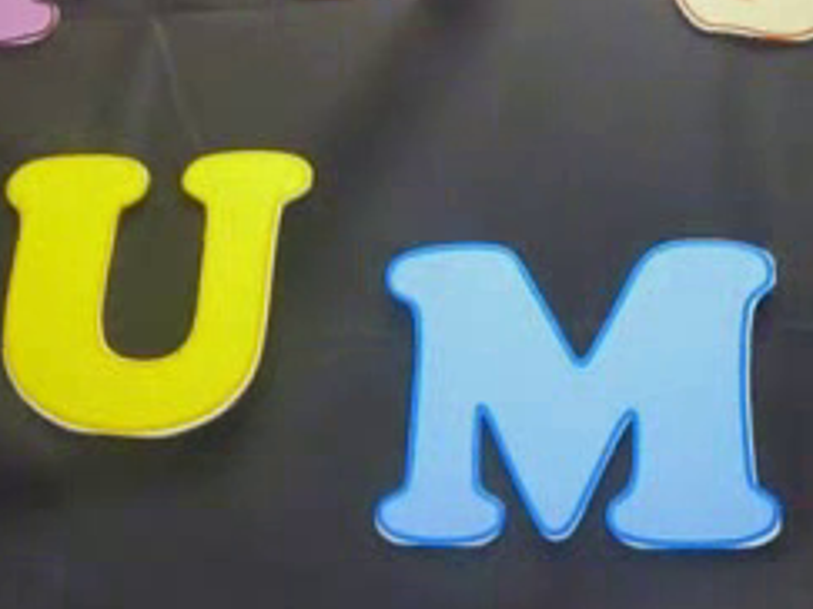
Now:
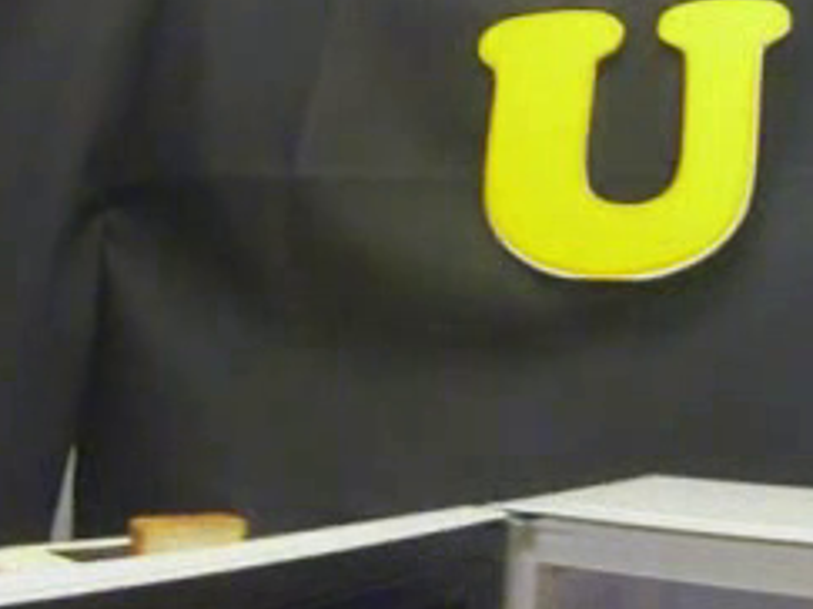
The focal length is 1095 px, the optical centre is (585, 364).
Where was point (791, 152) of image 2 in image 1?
[304, 312]
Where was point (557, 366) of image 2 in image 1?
[69, 518]
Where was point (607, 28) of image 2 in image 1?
[133, 176]
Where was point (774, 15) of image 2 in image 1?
[297, 171]
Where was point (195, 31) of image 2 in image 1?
out of view
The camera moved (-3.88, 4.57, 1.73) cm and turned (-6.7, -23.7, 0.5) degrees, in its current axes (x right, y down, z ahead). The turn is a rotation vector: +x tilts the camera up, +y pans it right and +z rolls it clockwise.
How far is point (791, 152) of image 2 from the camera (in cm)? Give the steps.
Same point in image 1: (304, 312)
Lens distortion: too large to triangulate
Depth by eye ≈ 94.0 cm
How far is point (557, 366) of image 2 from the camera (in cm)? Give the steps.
Same point in image 1: (69, 518)
Lens distortion: too large to triangulate
Depth by eye ≈ 100.3 cm
